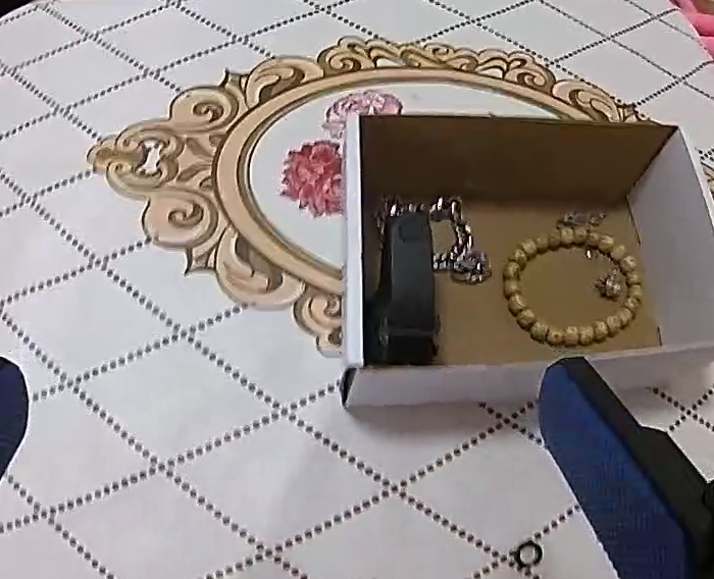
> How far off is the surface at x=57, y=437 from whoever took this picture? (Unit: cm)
27.7cm.
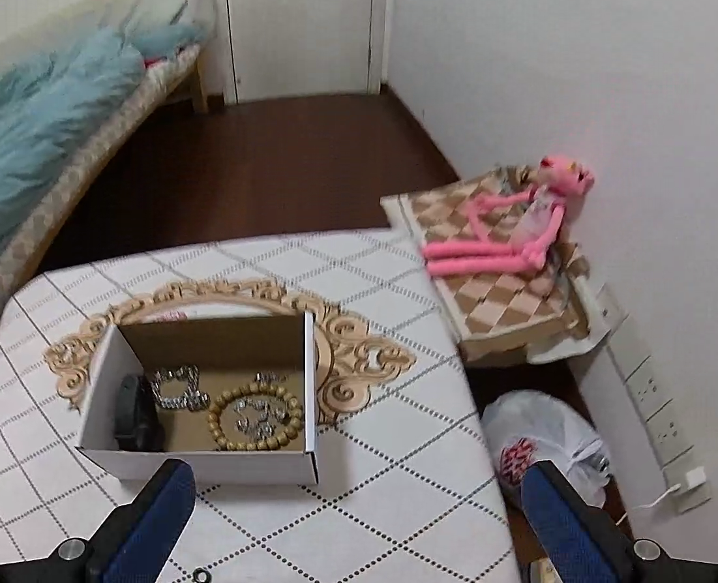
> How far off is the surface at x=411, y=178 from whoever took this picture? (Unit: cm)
152.6cm.
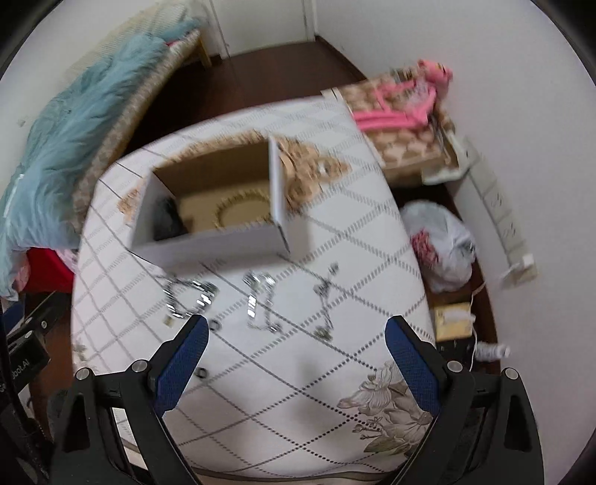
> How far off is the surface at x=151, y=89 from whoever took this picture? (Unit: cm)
68.0cm.
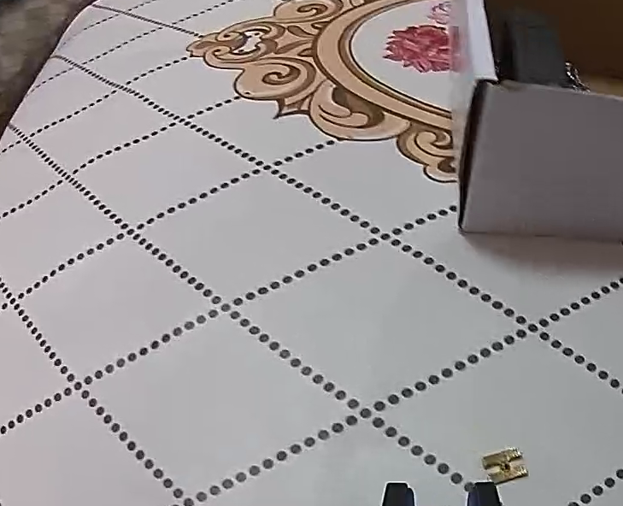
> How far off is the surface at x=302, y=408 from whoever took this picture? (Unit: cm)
16.1cm.
